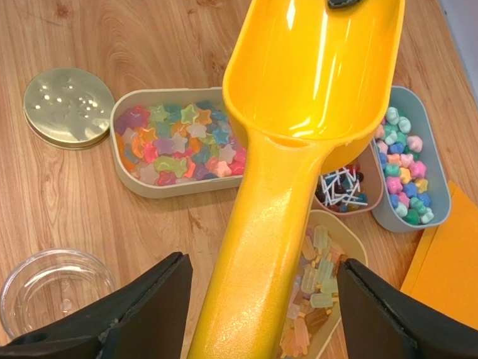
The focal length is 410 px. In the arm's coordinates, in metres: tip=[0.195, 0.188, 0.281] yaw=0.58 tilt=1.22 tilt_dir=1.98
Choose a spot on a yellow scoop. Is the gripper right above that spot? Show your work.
Yellow scoop: at (312, 60)
Going straight down, the gripper lands at: (265, 267)
Error right in the image ≈ 0.019 m
Error up in the image ≈ 0.091 m
Image right, in the arm's axes = (cos(yaw), sin(yaw)) = (cos(0.58), sin(0.58)) = (0.836, 0.548)
Image up, in the arm's axes = (-sin(yaw), cos(yaw)) = (-0.548, 0.836)
Move = error right × image right + error up × image up = 0.019 × (0.836, 0.548) + 0.091 × (-0.548, 0.836) = (-0.034, 0.086) m
New position = tip + move = (0.195, 0.188) + (-0.034, 0.086) = (0.161, 0.274) m
Distance to move = √((-0.034)² + 0.086²) = 0.092 m
Lined up (within 0.02 m)? 0.092 ≥ 0.02, so no
